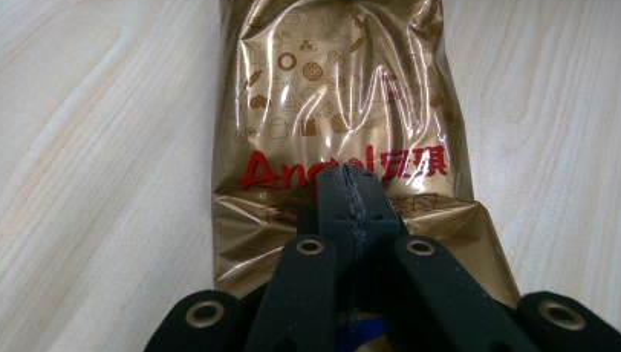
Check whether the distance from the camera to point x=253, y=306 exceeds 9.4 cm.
nope

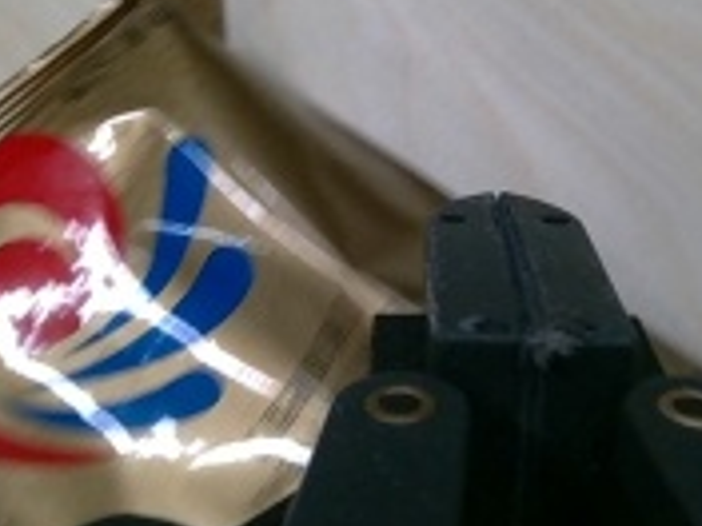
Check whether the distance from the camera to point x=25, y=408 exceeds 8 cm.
yep

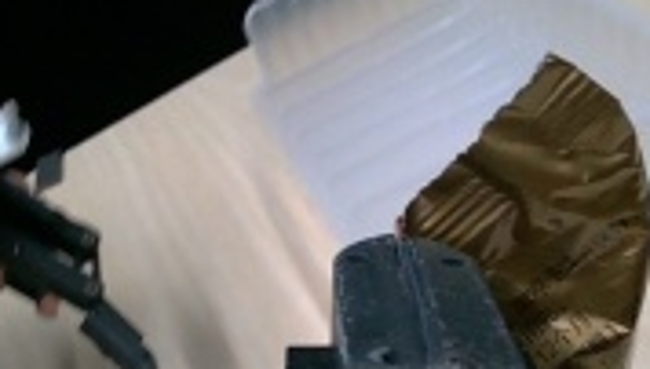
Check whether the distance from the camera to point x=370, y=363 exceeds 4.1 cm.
yep

